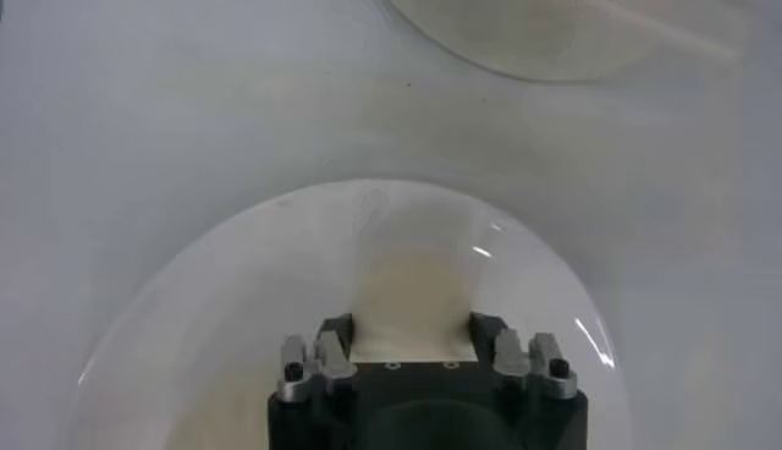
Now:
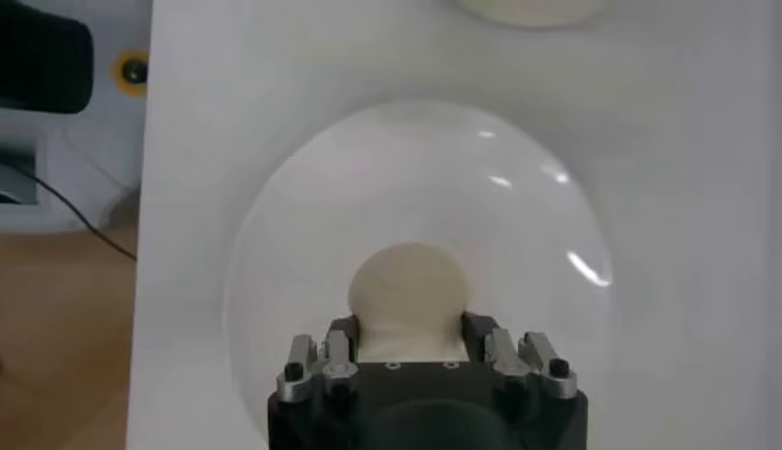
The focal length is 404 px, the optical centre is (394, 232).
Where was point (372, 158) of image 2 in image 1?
[305, 250]
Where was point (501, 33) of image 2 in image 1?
[498, 81]
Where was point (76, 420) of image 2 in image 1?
out of view
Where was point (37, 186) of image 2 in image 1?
out of view
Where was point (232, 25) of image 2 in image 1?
[121, 52]
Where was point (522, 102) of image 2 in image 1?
[521, 172]
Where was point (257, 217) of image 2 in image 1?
[126, 334]
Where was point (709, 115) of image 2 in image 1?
[759, 196]
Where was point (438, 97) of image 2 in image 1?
[407, 162]
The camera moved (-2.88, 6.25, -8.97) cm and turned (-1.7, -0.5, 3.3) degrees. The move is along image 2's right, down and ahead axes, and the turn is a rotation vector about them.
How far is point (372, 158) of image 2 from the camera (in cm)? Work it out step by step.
Same point in image 1: (305, 250)
Lens distortion: small
With the camera's turn undone = (305, 250) rotated by (1.7, 0.5, -3.3) degrees = (310, 243)
Disparity in y = 243 - 158 = 85 px
Pixels from centre = 243 - 232 = 11 px
Depth = (focal length * move down - pixels from centre * move ahead) / disparity = (404 * 6.25 - 11 * (-8.97)) / 85 = (2525 - (-98.67)) / 85 = 2623.67 / 85 = 30.9 cm
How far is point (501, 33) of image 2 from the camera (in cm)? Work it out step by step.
Same point in image 1: (498, 81)
Lens distortion: small
With the camera's turn undone = (498, 81) rotated by (1.7, 0.5, -3.3) degrees = (494, 61)
Disparity in y = 61 - 33 = 28 px
Pixels from centre = 61 - 232 = -171 px
Depth = (focal length * move down - pixels from centre * move ahead) / disparity = (404 * 6.25 - (-171) * (-8.97)) / 28 = (2525 - 1533.87) / 28 = 991.13 / 28 = 35.4 cm
